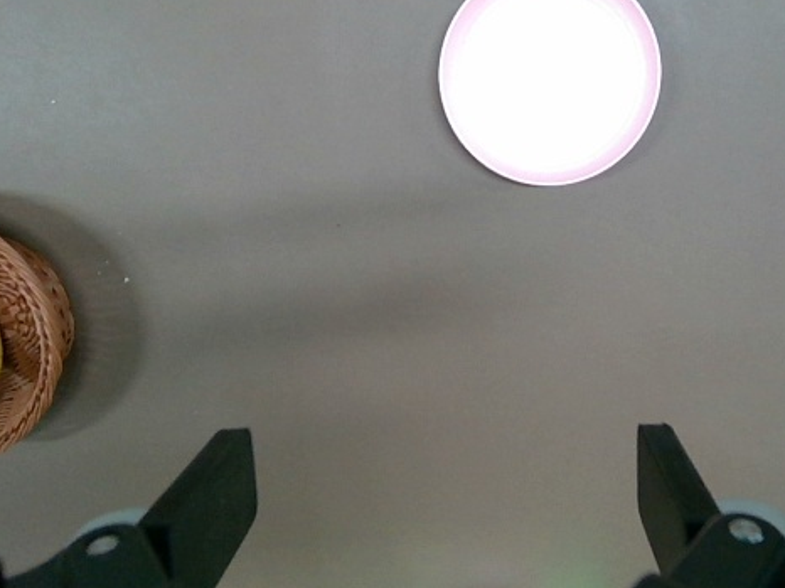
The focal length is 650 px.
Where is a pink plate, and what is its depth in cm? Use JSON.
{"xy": [550, 54], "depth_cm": 58.9}
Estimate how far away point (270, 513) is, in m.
0.67
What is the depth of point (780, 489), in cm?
66.3
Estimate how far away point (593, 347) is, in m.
0.64
